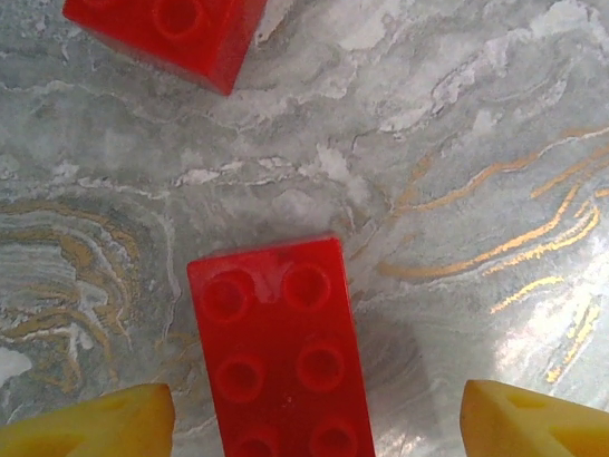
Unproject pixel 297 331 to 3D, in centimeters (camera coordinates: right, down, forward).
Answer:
(-0.1, 2.1, 8.7)

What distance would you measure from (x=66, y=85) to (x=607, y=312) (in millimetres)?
141

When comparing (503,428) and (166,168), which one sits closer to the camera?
(503,428)

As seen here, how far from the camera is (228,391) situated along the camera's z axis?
0.087 m

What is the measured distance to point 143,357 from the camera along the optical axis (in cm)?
11.0

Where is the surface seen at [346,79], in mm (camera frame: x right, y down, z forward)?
(10, -34, 102)

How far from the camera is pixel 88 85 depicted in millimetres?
106

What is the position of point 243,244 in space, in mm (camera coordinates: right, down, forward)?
(-15, 4, 106)

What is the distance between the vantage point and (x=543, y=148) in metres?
0.101

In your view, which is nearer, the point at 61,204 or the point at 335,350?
the point at 335,350

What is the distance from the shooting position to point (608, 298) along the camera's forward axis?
0.335ft

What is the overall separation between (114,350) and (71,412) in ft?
0.118

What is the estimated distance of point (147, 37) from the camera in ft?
0.281

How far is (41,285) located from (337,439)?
0.082 metres

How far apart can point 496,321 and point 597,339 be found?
0.025 metres

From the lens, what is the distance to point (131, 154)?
0.350 ft

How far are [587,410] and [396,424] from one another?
0.155 feet

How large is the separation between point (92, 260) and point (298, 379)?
61mm

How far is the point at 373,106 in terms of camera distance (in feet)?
0.336

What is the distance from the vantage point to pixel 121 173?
4.22 inches
